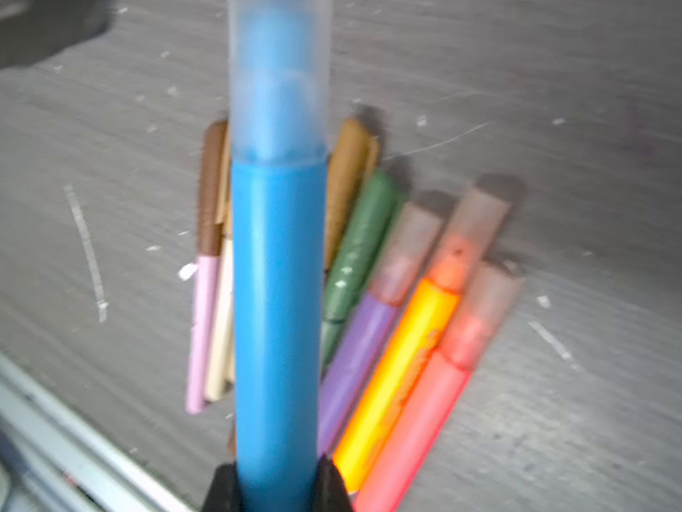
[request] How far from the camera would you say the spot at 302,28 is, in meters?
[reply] About 0.060 meters.
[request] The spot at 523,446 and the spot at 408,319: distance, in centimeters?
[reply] Roughly 6.1 centimeters in a straight line.
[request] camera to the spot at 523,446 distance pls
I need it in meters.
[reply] About 0.191 meters from the camera.
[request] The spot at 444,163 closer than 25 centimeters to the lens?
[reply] Yes
